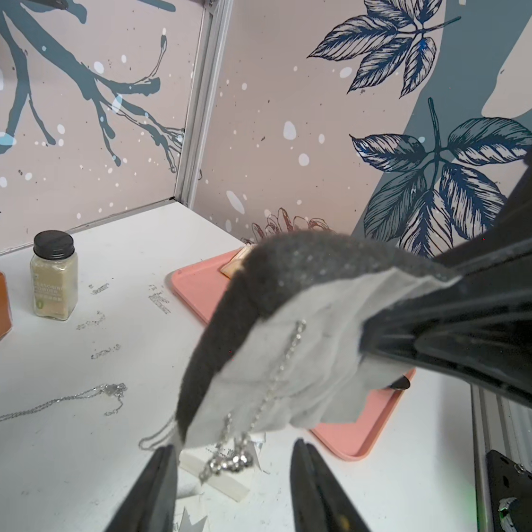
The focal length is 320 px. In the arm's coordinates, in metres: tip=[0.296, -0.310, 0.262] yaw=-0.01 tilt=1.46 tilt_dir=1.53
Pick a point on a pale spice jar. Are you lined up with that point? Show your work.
Pale spice jar: pixel (54, 262)
Going straight down, the gripper lands at: (233, 457)
Error right in the picture ≈ -0.180 m
Error up in the picture ≈ 0.274 m
Picture right, in the arm's axes = (cos(yaw), sin(yaw)) = (cos(-0.01), sin(-0.01)) = (1.000, -0.010)
Picture up, in the arm's axes = (-sin(yaw), cos(yaw)) = (0.010, 1.000)
Move = error right · picture right + error up · picture up = -0.180 · (1.000, -0.010) + 0.274 · (0.010, 1.000) = (-0.177, 0.276) m
New position = tip + move = (0.296, -0.310) + (-0.177, 0.276) = (0.119, -0.034) m
Length of the move = √((-0.177)² + 0.276²) = 0.328 m
Lined up (within 0.02 m)? 0.328 ≥ 0.02, so no
